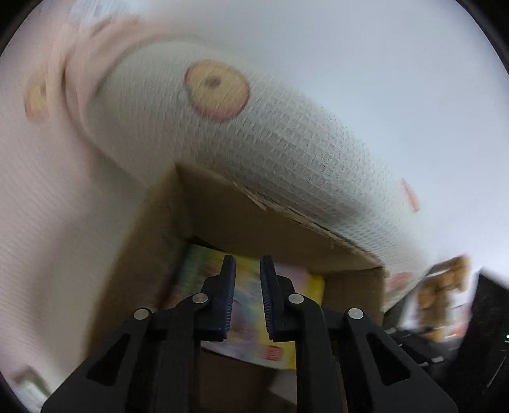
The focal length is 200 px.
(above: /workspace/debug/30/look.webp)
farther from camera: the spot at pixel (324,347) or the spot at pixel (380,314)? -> The spot at pixel (380,314).
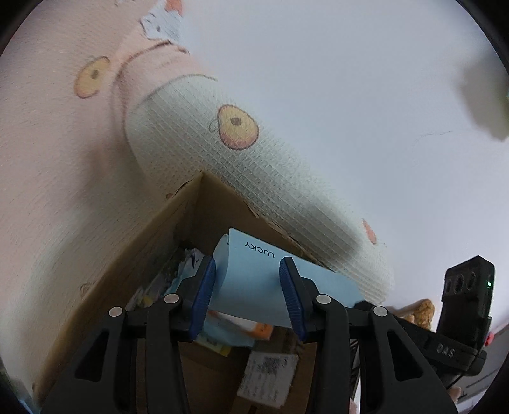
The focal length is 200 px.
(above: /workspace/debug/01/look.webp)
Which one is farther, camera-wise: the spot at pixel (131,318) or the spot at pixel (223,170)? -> The spot at pixel (223,170).
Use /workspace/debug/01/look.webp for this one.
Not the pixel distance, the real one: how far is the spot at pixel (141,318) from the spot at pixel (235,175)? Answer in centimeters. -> Around 17.8 cm.
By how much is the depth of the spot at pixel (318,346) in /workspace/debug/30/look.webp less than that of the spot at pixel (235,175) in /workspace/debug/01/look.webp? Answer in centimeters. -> 16.7 cm.
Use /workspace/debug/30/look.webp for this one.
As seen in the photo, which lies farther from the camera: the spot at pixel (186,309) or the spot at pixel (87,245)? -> The spot at pixel (87,245).
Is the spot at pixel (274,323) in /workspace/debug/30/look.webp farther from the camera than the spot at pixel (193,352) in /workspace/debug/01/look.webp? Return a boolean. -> False
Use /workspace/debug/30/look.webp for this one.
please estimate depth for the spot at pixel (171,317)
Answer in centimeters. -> Around 7.3 cm.
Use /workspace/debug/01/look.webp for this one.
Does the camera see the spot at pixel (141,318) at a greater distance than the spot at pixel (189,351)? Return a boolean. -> False
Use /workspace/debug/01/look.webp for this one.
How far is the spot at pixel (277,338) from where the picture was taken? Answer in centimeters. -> Around 23.3 cm.
